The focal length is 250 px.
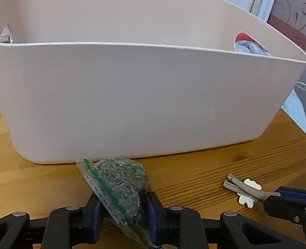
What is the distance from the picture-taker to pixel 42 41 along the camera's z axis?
0.962 feet

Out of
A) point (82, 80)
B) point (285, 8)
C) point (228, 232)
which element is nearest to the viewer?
point (228, 232)

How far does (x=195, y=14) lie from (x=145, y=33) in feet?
0.27

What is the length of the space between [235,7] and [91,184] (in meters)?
0.32

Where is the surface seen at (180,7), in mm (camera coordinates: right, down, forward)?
(43, -171, 331)

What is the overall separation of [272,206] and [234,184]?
0.05 meters

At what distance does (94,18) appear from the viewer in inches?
11.89

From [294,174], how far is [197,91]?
0.612 feet

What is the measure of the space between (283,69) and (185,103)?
94 millimetres

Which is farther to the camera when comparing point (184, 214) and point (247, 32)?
point (247, 32)

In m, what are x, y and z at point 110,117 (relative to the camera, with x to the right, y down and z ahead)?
(-0.029, -0.005, 0.169)

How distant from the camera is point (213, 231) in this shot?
0.10m

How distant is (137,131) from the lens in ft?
0.62

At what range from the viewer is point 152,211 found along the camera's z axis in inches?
4.51

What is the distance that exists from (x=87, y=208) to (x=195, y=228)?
54 millimetres

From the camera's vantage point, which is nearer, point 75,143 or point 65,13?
point 75,143

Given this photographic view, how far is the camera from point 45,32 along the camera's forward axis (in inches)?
11.30

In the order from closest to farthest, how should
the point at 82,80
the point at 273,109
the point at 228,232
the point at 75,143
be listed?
1. the point at 228,232
2. the point at 82,80
3. the point at 75,143
4. the point at 273,109

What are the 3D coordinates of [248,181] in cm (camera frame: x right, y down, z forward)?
(9.8, 5.6, 23.1)

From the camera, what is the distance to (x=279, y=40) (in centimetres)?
25.7

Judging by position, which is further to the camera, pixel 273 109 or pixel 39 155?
pixel 273 109

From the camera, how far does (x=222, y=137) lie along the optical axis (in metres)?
0.24

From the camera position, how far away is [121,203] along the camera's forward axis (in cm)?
13.0
